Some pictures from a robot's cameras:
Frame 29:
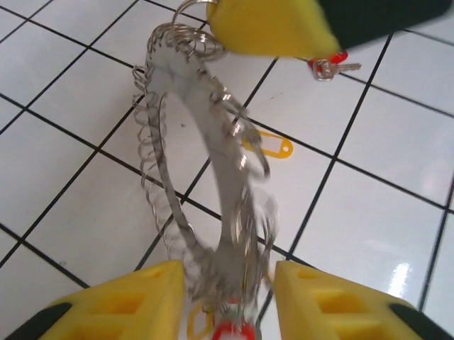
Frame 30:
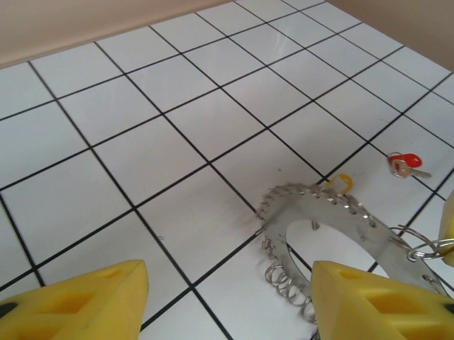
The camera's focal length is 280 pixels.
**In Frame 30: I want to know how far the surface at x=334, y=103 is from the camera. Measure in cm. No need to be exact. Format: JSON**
{"answer_cm": 42}

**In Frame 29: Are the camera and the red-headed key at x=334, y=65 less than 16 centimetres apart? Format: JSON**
{"answer": false}

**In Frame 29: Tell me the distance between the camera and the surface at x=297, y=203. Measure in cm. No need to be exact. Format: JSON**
{"answer_cm": 24}

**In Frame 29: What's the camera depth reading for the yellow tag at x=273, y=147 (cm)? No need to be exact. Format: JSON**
{"answer_cm": 26}

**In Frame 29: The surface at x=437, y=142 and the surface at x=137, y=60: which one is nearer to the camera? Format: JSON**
{"answer": "surface at x=437, y=142"}

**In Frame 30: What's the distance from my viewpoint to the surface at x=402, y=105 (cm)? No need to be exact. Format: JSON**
{"answer_cm": 44}

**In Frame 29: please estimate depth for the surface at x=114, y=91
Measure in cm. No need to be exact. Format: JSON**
{"answer_cm": 30}

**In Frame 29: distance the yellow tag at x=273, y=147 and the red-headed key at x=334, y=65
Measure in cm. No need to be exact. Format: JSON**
{"answer_cm": 12}

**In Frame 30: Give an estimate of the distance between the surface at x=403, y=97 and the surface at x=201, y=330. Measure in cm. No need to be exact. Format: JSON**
{"answer_cm": 45}

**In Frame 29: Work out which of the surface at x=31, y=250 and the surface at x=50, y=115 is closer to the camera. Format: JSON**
{"answer": "surface at x=31, y=250"}

